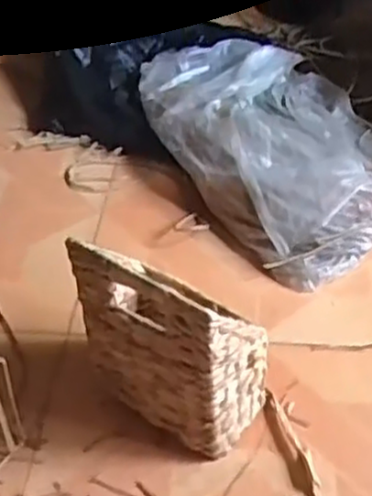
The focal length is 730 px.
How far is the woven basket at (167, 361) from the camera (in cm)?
94.3
